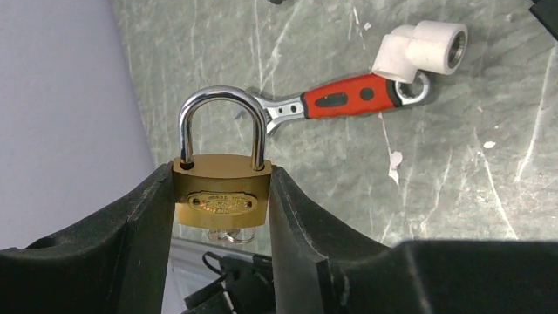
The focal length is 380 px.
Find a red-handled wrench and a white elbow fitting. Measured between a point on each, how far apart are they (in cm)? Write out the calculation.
Red-handled wrench: at (362, 94), depth ≈ 35.2 cm
White elbow fitting: at (426, 46), depth ≈ 27.8 cm
Difference in the image plane ≈ 3.8 cm
Depth difference = 35.2 − 27.8 = 7.4 cm
Straight-line distance = √(difference in the image plane² + depth difference²) = √(3.8² + 7.4²) = 8.3 cm
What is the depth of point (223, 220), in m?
0.153
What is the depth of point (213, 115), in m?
0.564
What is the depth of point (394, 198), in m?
0.366
